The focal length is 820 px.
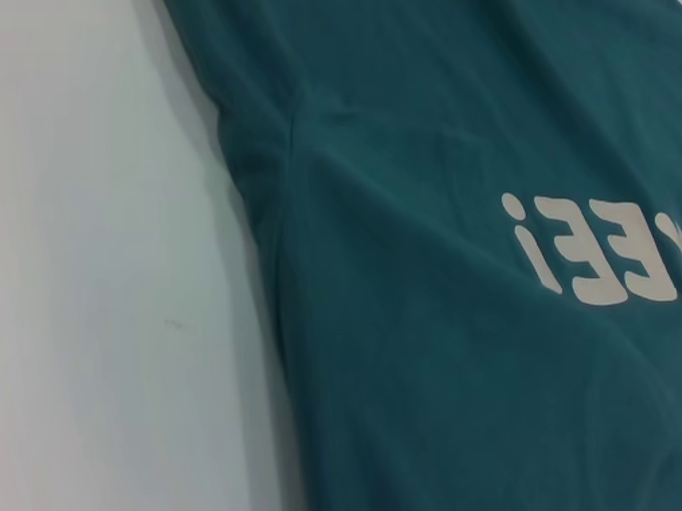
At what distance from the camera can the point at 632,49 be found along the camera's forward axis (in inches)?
19.93

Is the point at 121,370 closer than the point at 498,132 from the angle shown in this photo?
Yes

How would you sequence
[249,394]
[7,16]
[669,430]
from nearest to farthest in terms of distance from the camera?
[249,394] → [7,16] → [669,430]

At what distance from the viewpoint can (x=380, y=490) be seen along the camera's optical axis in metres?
0.212

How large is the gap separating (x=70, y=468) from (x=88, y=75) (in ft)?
0.417

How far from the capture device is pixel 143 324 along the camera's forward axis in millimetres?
215

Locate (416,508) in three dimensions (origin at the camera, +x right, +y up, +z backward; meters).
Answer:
(0.020, -0.066, -0.214)

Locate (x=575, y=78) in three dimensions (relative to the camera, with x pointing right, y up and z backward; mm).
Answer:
(122, 93, -438)

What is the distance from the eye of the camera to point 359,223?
0.852ft

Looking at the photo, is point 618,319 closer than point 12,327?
No

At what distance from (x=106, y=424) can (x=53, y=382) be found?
1.6 centimetres

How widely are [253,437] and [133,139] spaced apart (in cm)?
10.0

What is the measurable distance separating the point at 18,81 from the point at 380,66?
0.154m

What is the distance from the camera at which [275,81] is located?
0.960 feet

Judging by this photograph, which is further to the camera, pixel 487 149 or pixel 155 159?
pixel 487 149

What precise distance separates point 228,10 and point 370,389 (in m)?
0.157

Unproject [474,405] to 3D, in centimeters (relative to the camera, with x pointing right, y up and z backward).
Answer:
(3.9, -4.5, -24.4)

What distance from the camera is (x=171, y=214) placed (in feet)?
0.794

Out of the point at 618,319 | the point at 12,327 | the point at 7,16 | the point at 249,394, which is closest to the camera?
the point at 12,327

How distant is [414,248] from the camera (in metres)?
0.263

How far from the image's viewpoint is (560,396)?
26.4cm

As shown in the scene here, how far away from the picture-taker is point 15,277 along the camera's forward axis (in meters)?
0.203

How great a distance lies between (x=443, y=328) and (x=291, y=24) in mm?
142
